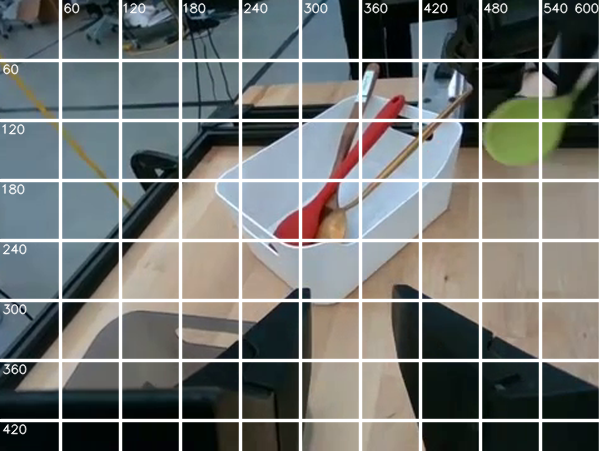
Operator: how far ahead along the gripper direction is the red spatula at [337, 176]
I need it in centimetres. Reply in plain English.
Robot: To be level with the red spatula at [337, 176], the gripper must still advance 26.8 centimetres.
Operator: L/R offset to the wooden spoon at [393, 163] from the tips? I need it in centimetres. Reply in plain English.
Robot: Laterally, the wooden spoon at [393, 163] lies away from the gripper tips by 6.1 centimetres right.
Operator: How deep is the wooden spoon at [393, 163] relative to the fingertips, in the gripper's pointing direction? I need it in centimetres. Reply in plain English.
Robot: The approach depth from the fingertips to the wooden spoon at [393, 163] is about 25.1 centimetres.
